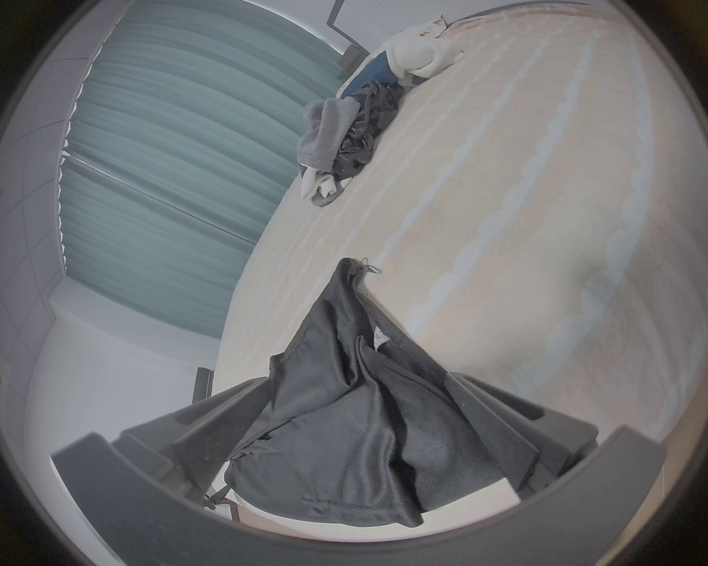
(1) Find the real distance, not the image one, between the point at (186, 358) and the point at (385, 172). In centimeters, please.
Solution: 282.6 cm
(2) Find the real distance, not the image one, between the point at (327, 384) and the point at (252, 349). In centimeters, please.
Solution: 36.8 cm
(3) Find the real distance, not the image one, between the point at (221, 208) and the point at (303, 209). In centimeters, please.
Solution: 134.9 cm
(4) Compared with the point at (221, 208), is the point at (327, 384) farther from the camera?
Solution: no
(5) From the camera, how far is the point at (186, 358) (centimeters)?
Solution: 179.5 cm
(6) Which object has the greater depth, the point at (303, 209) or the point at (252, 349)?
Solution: the point at (303, 209)
